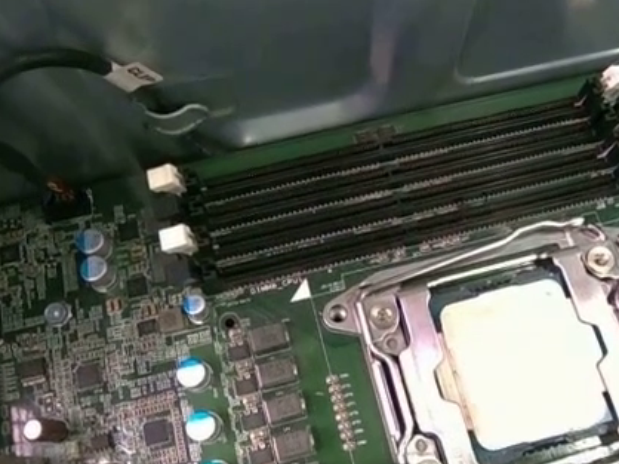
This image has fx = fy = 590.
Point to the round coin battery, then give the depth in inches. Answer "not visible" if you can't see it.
not visible
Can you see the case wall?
Yep
